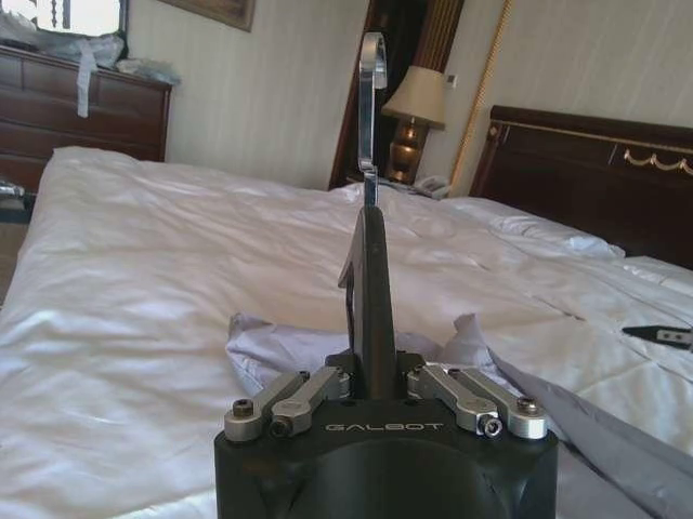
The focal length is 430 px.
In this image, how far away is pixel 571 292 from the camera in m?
1.034

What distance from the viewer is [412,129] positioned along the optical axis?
282.4 centimetres

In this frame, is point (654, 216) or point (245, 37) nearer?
point (654, 216)

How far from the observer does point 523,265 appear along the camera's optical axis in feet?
3.927

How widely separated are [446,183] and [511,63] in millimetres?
771

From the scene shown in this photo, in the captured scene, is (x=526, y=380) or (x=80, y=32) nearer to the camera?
(x=526, y=380)

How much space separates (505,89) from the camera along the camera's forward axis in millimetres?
2498

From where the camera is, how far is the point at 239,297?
2.191 ft

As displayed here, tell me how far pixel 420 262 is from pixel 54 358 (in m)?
0.851

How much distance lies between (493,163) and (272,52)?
2090mm

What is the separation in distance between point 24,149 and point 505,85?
285.9 centimetres

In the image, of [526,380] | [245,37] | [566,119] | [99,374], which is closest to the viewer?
[99,374]

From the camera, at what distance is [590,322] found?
90.5 cm

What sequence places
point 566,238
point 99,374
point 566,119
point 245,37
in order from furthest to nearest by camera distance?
1. point 245,37
2. point 566,119
3. point 566,238
4. point 99,374

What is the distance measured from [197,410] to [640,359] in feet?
2.617

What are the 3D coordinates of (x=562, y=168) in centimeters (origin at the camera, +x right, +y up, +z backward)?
(108.4, 49.2, -215.0)

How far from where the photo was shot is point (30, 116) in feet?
8.038

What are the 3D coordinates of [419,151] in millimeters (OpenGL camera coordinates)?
(479, 764, -2875)

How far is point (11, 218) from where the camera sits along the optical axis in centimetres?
233.2

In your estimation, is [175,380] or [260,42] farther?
[260,42]

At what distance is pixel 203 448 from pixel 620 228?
208.0 centimetres

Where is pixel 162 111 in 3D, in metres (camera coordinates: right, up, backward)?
(-1.217, 1.007, -2.783)

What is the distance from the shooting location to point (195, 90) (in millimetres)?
3280
